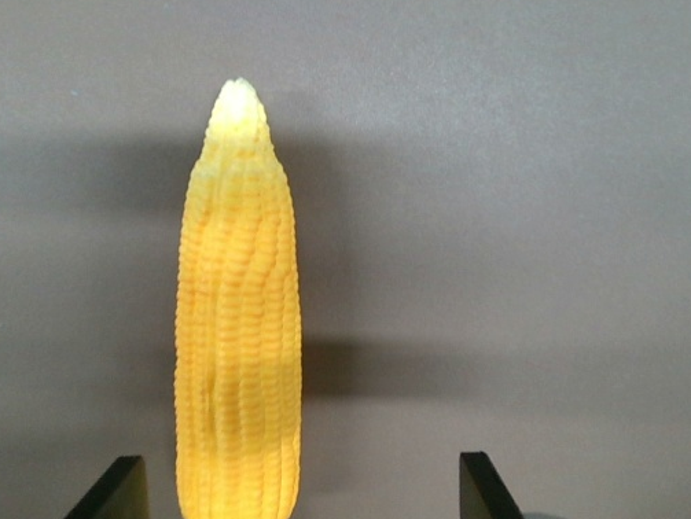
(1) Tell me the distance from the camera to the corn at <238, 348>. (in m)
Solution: 0.19 m
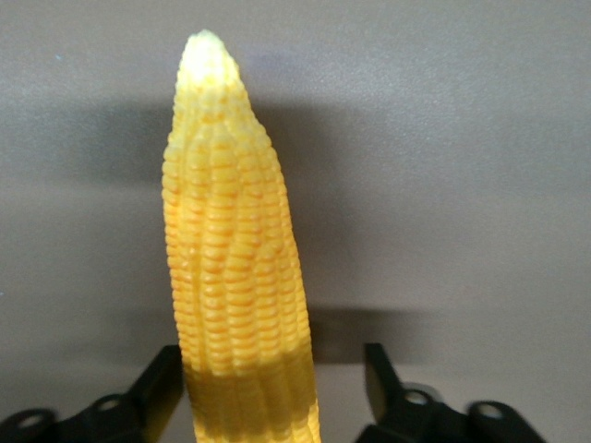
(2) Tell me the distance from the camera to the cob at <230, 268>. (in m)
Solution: 0.11 m
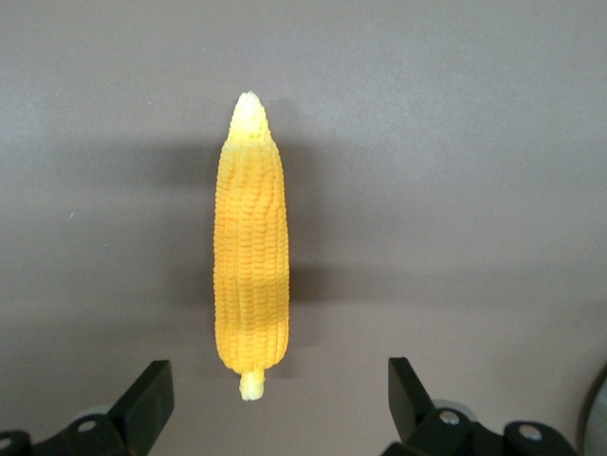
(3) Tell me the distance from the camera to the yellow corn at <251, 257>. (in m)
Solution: 0.23 m
